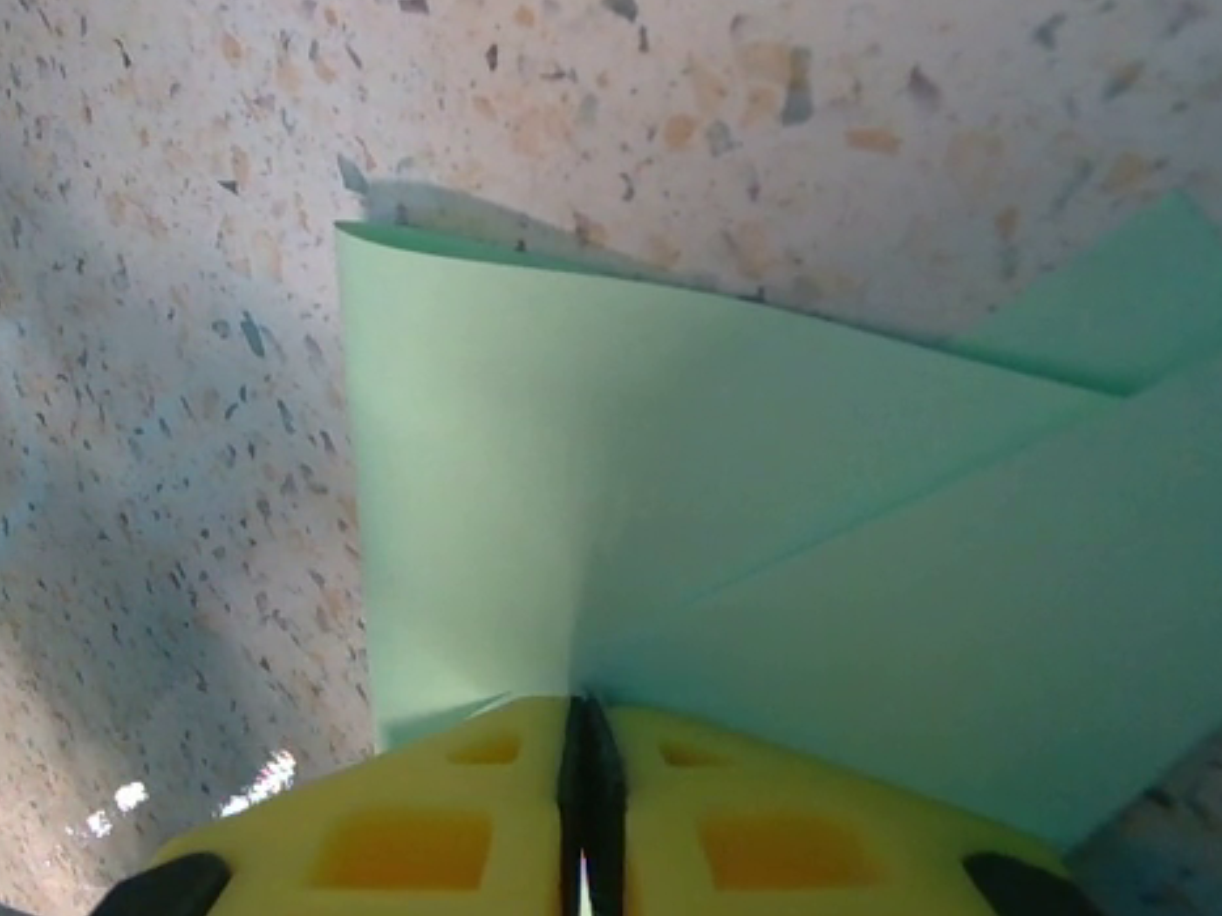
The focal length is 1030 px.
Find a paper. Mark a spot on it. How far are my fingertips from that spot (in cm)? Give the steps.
Where the fingertips would meet: at (594, 747), depth ≈ 9.3 cm
Paper: at (1021, 642), depth ≈ 6.3 cm
Ahead = object depth − fingertip depth = 6.3 − 9.3 = -3.0 cm
Right of the fingertips ≈ 2.6 cm
Down from the fingertips ≈ -1.7 cm
Total distance = √(ahead² + right² + down²) = √((-3.0)² + 2.6² + (-1.7)²) = 4.3 cm
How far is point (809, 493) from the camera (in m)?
0.070
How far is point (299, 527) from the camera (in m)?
0.116
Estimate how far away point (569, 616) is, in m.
0.088
